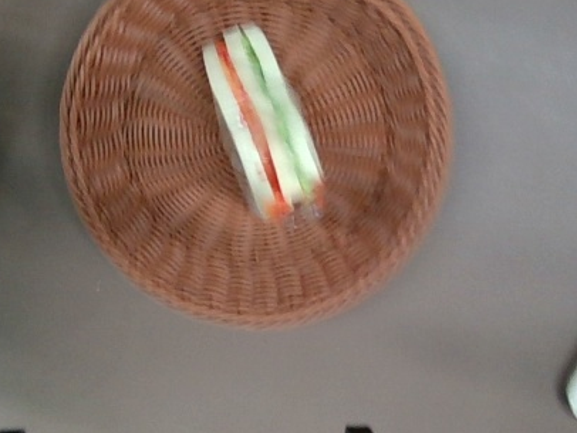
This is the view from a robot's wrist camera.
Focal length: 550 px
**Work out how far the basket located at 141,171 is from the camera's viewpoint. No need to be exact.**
46 centimeters

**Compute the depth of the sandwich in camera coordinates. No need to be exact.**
37 centimeters

